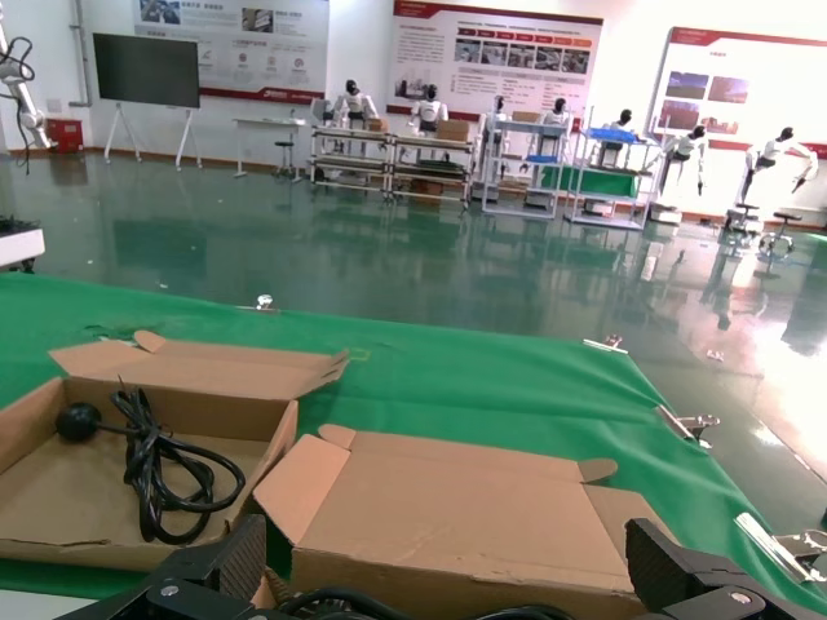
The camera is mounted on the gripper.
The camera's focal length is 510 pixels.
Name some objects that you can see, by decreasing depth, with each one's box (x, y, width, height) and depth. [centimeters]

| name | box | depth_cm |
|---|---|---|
| metal rack | [310, 125, 83, 71] | 699.5 |
| white desk | [233, 118, 73, 64] | 688.4 |
| metal rack | [389, 136, 85, 72] | 671.5 |
| wall poster board | [132, 0, 198, 105] | 665.8 |
| metal rack | [482, 120, 85, 100] | 665.2 |
| red box | [47, 119, 37, 35] | 663.0 |
| wall poster board | [388, 0, 214, 121] | 662.7 |
| black display screen | [94, 34, 106, 74] | 659.5 |
| humanoid robot | [644, 125, 64, 98] | 650.4 |
| humanoid robot | [739, 127, 79, 84] | 638.4 |
| wall poster board | [651, 27, 176, 131] | 615.8 |
| white desk | [0, 229, 45, 38] | 260.8 |
| metal binder clip | [655, 404, 66, 46] | 64.0 |
| black ball | [56, 403, 46, 39] | 48.0 |
| metal binder clip | [735, 513, 92, 70] | 44.1 |
| open cardboard box | [0, 332, 348, 239] | 41.5 |
| coiled black cable | [98, 389, 148, 156] | 38.6 |
| open cardboard box | [253, 425, 410, 195] | 38.0 |

